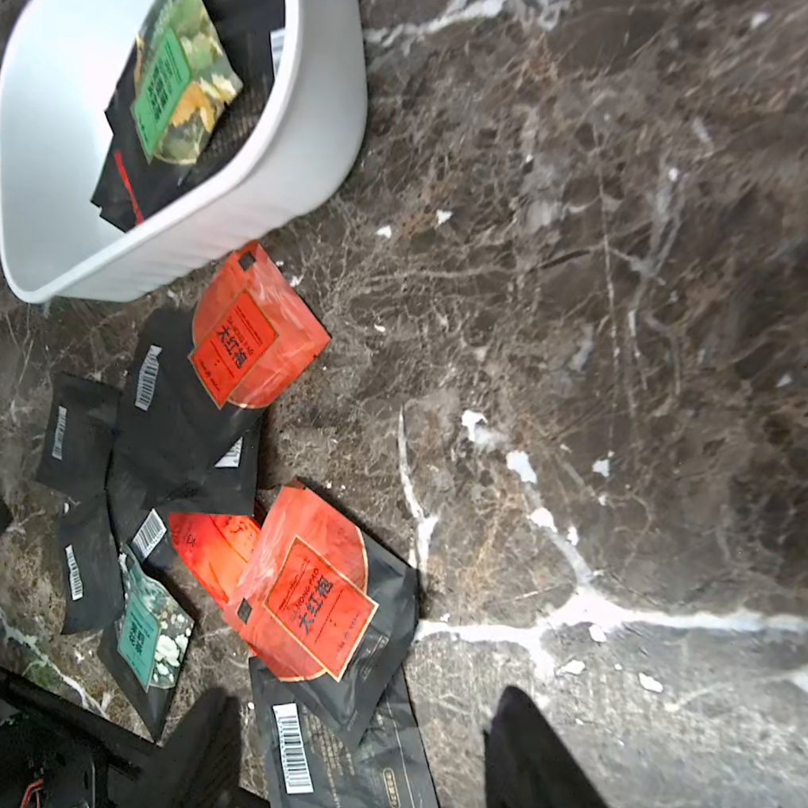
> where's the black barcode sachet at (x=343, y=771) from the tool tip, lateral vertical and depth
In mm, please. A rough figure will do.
Left: 6 millimeters, then down: 160 millimeters, then forward: 84 millimeters.
